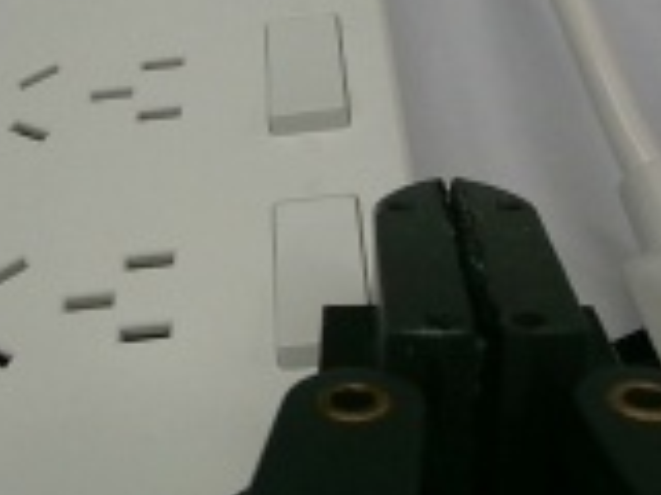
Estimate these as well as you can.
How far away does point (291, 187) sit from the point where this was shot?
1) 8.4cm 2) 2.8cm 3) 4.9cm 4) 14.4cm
4
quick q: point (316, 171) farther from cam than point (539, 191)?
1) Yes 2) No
2
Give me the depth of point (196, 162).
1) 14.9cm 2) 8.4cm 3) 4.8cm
1
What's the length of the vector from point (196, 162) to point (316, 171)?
2.0cm
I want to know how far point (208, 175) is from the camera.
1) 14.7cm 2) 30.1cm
1
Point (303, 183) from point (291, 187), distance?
0.2cm
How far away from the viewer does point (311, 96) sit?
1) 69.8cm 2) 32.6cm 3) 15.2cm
3
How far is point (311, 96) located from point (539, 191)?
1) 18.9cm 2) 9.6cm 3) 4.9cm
3
